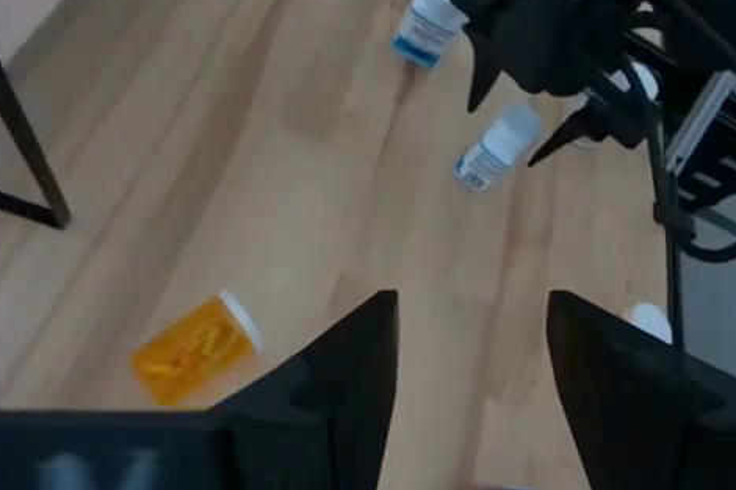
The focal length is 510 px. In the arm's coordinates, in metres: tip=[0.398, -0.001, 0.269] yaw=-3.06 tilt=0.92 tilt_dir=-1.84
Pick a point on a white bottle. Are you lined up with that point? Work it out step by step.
White bottle: pixel (432, 21)
Where the gripper would land if lowered straight down: (278, 440)
Offset right in the picture ~ 0.077 m
Offset up in the picture ~ 0.349 m
Picture right, in the arm's axes = (cos(yaw), sin(yaw)) = (cos(-3.06), sin(-3.06)) = (-0.997, -0.082)
Picture up, in the arm's axes = (-sin(yaw), cos(yaw)) = (0.082, -0.997)
Move = offset right * picture right + offset up * picture up = 0.077 * (-0.997, -0.082) + 0.349 * (0.082, -0.997) = (-0.048, -0.354) m
New position = tip + move = (0.398, -0.001) + (-0.048, -0.354) = (0.350, -0.355) m
Distance to move = sqrt((-0.048)**2 + (-0.354)**2) = 0.357 m
Lined up (within 0.02 m)? 0.357 >= 0.02, so no
